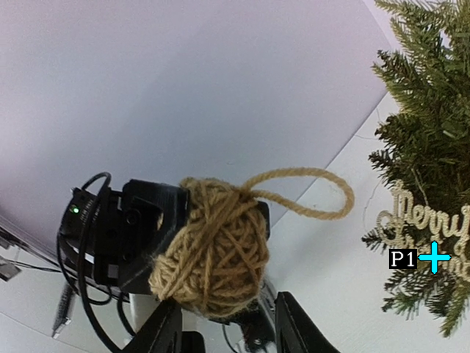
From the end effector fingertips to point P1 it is 137 millimeters.
